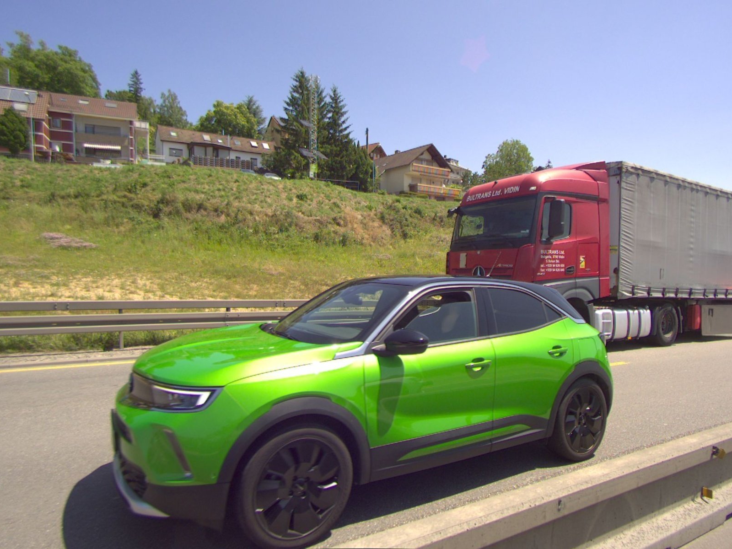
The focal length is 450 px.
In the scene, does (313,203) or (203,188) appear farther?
(313,203)

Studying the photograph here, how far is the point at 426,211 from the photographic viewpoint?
1856 inches

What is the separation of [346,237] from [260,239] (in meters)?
6.52

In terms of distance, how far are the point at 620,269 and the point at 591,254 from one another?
1.09m

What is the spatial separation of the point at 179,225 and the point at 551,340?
28.3m

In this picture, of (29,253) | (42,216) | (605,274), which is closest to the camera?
(605,274)

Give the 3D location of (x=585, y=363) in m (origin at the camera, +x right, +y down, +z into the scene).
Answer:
(1.83, 0.71, 3.75)

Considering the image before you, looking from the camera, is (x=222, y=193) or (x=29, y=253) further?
(x=222, y=193)

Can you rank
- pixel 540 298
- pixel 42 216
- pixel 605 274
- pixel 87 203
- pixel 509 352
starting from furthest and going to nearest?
pixel 87 203
pixel 42 216
pixel 605 274
pixel 540 298
pixel 509 352

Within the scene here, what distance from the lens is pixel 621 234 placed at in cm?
1011

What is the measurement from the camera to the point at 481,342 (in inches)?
125

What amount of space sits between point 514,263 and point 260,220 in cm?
2472

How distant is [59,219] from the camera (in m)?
28.0

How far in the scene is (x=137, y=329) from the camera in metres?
8.91

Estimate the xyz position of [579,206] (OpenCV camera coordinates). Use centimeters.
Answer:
(413, -127, 870)

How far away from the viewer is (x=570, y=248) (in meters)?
9.03

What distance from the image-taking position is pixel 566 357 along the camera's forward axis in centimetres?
364

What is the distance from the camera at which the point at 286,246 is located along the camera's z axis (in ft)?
93.7

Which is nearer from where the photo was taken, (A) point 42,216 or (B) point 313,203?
(A) point 42,216

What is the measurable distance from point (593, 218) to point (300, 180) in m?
32.4

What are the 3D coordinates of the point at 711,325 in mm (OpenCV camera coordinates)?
(9358, 1344, 12163)

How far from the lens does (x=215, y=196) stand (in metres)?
32.9

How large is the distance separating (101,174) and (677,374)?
38846 millimetres
